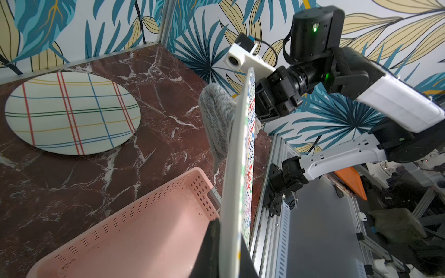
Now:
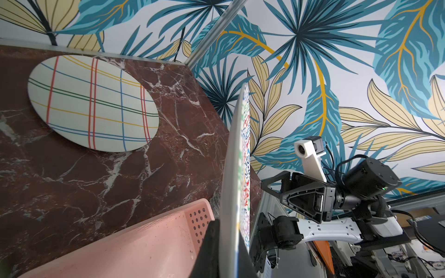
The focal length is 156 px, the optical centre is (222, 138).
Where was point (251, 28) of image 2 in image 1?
out of view
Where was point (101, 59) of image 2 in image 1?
[66, 71]
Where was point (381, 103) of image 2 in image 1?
out of view
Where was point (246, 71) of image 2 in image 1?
[218, 22]
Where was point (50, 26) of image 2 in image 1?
[5, 58]
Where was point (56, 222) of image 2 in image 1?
[71, 219]
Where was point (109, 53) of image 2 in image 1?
[74, 61]
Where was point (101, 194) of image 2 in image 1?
[102, 189]
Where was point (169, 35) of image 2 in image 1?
[124, 17]
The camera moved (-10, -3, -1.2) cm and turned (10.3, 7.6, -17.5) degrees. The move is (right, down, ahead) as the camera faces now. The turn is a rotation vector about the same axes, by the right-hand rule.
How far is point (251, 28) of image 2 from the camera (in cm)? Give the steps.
Same point in image 1: out of view, so can't triangulate
Depth by eye ≈ 67.6 cm
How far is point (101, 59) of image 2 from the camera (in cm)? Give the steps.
Same point in image 1: (66, 71)
Lens distortion: small, but non-square pixels can throw off triangulation
Depth by eye ≈ 43.6 cm
